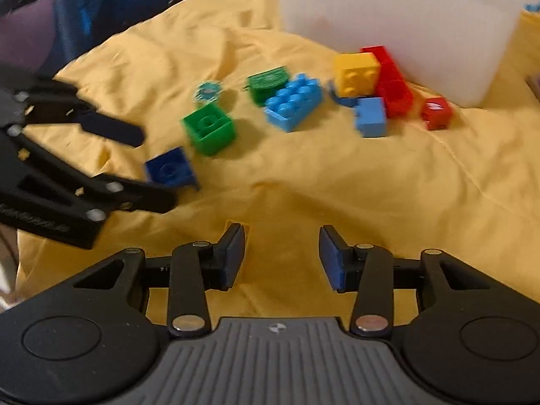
I need the width of the small yellow brick located at column 357, row 71. Roughly is fine. Write numbers in words.
Three centimetres

So how far away from us is the yellow cloth in this picture? Roughly is fine. Write numbers in words.
Eighteen centimetres

What's the camera depth reading for the small yellow brick located at column 357, row 71? Roughly is fine. Write numbers in words.
Twenty-two centimetres

